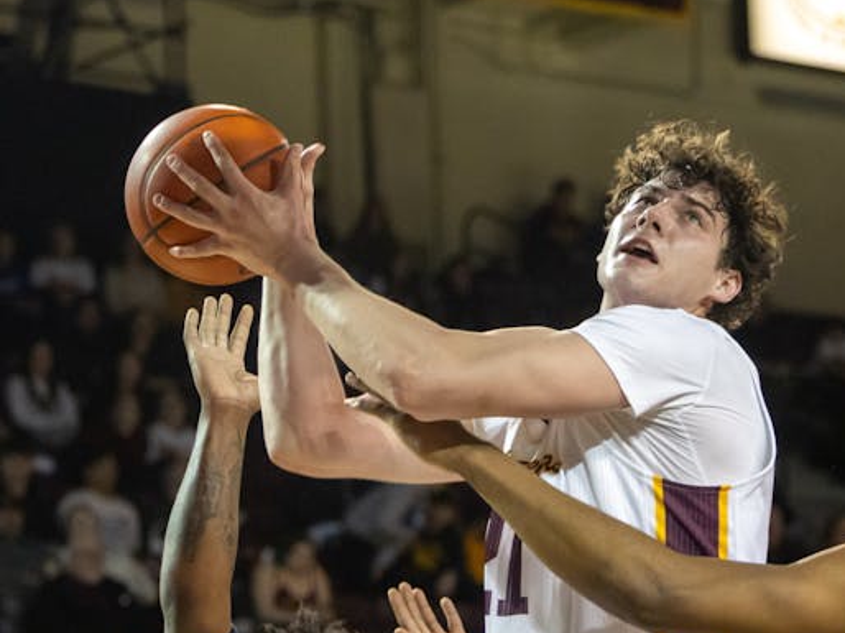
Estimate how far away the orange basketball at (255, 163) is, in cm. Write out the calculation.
Endpoints: (205, 104), (205, 287)
Actual span ≈ 30.2 cm
Span in the image = 287 − 104 = 183 px
Focal length ≈ 2020 px
Distance = focal length × actual span / span in the image = 2020 × 30.2 / 183 = 333.4 cm
